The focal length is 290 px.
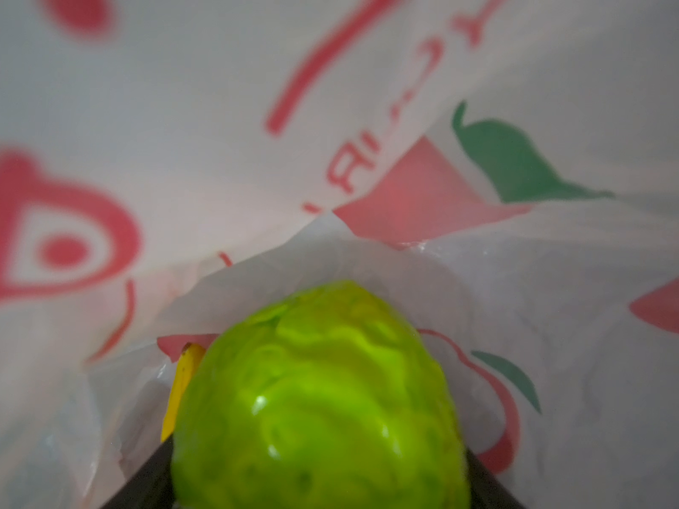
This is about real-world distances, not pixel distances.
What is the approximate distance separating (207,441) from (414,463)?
0.04 meters

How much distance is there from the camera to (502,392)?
11.0 cm

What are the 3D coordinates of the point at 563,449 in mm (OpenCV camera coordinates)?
(78, 64, 105)

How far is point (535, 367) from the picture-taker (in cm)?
10.9

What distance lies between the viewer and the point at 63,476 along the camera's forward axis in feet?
0.39

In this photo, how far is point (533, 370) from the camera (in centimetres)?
10.9

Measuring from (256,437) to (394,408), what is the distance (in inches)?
1.04

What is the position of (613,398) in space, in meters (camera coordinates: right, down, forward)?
(0.094, 0.047, 0.106)

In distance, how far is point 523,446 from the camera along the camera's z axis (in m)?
0.11

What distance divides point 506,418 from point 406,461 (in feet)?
0.25

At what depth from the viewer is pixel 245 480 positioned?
5.1cm

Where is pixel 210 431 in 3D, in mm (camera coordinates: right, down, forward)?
(-26, 33, 55)

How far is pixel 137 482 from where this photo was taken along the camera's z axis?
0.179 feet

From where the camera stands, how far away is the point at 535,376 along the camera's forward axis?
109mm

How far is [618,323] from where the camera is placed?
0.357 feet

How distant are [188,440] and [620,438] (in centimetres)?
13.7
